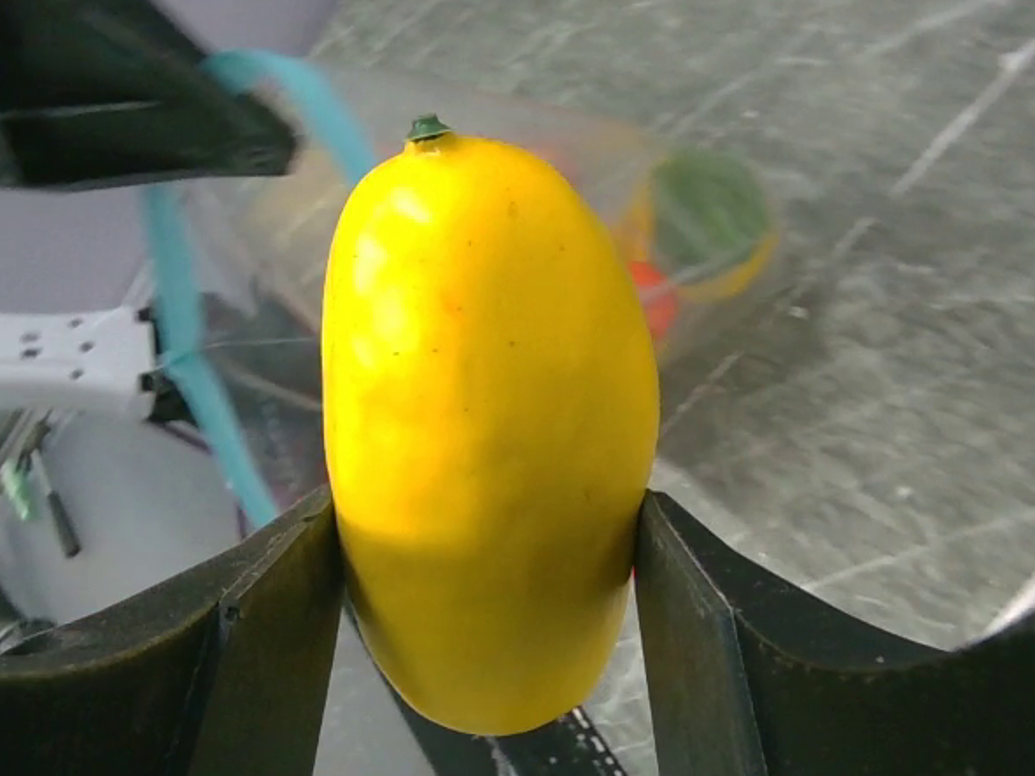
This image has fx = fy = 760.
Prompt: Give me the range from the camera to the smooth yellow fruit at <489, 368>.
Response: 10.8cm

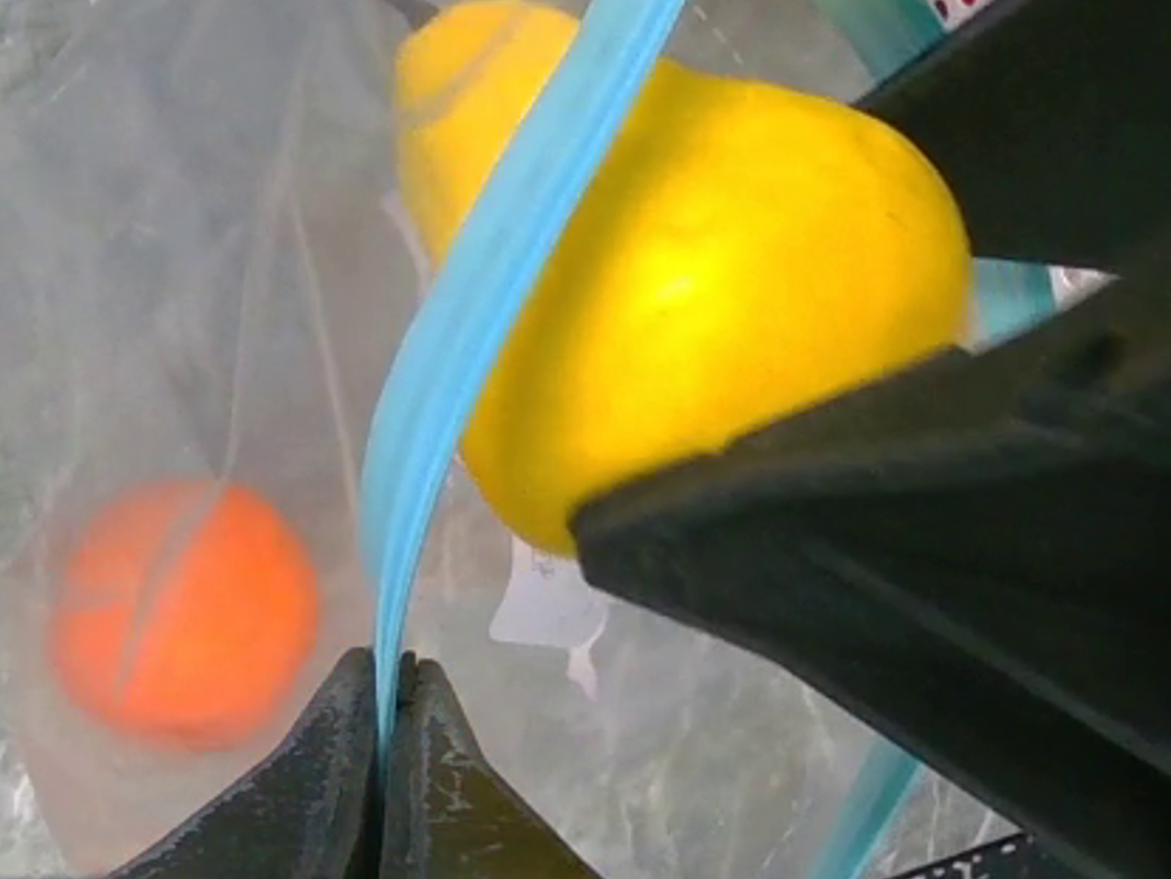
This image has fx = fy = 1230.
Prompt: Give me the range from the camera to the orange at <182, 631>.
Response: 39.9cm

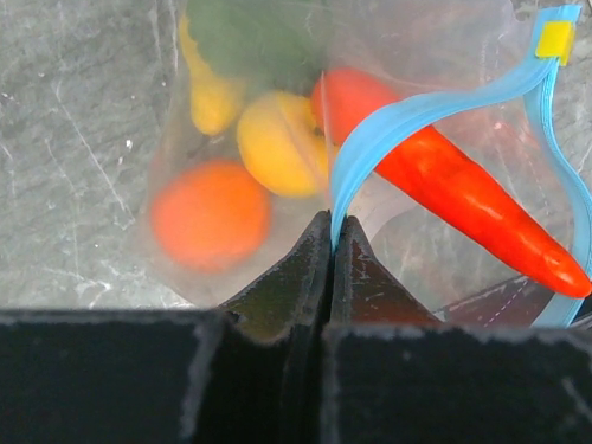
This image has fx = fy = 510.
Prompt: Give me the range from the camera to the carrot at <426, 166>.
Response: 25.6cm

